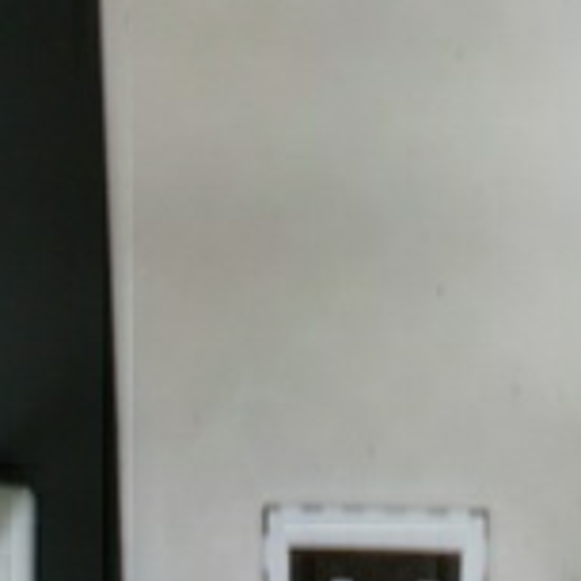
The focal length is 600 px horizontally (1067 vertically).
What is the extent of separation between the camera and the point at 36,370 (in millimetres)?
185

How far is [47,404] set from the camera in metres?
0.19

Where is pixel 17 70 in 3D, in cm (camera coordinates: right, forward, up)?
(-7.8, 17.8, 3.5)

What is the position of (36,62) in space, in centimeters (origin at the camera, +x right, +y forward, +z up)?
(-7.2, 17.8, 3.6)

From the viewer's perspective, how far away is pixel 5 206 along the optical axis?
18.2 centimetres

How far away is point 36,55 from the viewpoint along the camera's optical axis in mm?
178

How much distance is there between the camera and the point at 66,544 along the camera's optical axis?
193 millimetres

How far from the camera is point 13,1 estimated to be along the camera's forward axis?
177 millimetres

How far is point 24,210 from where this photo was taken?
0.18m

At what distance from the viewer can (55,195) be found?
0.592 feet

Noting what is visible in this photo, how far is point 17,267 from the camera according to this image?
18.3 cm
